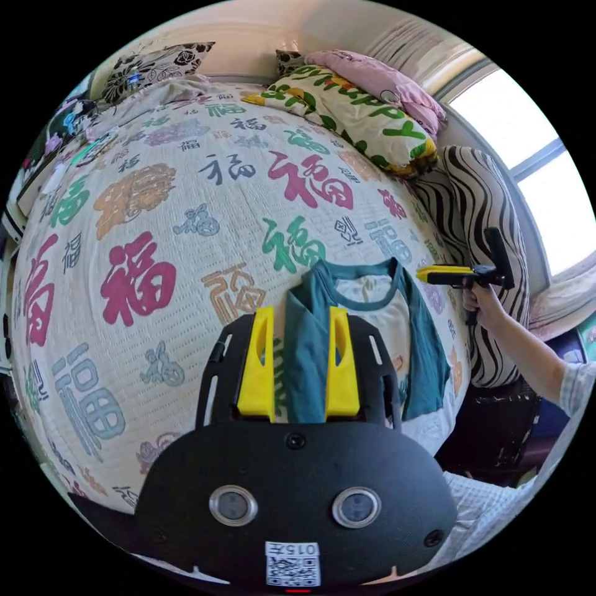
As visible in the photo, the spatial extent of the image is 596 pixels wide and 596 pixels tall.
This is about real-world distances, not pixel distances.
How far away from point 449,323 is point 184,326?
0.75 metres

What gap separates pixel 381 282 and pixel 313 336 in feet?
0.71

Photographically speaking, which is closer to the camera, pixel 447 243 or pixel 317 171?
pixel 317 171

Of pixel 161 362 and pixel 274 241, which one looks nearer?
pixel 161 362

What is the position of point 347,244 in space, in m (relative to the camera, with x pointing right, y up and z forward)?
(0.099, 0.128, 0.355)

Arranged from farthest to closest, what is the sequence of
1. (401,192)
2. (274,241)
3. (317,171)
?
(401,192), (317,171), (274,241)

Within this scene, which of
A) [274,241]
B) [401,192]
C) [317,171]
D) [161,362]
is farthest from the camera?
[401,192]

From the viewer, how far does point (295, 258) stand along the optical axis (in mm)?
294

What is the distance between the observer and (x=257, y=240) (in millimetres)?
278

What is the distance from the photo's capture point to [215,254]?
24.6 centimetres

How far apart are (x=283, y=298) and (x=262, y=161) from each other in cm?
35.4

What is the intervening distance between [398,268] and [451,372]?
0.42m

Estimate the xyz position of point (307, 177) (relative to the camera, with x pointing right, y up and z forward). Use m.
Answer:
(0.014, 0.316, 0.371)

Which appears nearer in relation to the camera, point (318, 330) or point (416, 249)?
point (318, 330)

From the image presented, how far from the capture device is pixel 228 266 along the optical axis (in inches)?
9.80

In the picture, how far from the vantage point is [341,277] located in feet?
1.04

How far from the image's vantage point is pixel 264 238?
283 mm

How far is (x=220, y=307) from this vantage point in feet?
0.76

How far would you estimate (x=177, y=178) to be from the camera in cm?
24.4

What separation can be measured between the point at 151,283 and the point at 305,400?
280mm

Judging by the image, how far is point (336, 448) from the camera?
0.04m

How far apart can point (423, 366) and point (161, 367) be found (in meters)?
0.53

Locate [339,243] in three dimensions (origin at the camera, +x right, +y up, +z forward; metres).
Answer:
(0.079, 0.125, 0.345)
